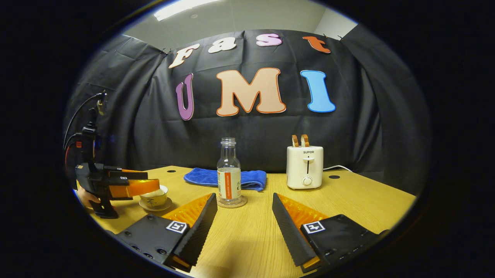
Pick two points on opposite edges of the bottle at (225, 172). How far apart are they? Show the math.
True size ≈ 5.6 cm
Opposite edges: (217, 172), (240, 172)
Size in pixels = 240 − 217 = 23 px
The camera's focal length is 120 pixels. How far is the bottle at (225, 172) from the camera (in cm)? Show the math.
Depth = focal length × true size ÷ size in pixels = 120 × 5.6 ÷ 23 = 29.2 cm
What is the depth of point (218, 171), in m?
0.285
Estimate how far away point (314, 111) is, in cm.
53.1
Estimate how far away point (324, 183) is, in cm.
38.0
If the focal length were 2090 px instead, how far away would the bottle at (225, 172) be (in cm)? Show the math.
Depth = focal length × true size ÷ size in pixels = 2090 × 5.6 ÷ 23 = 508.9 cm
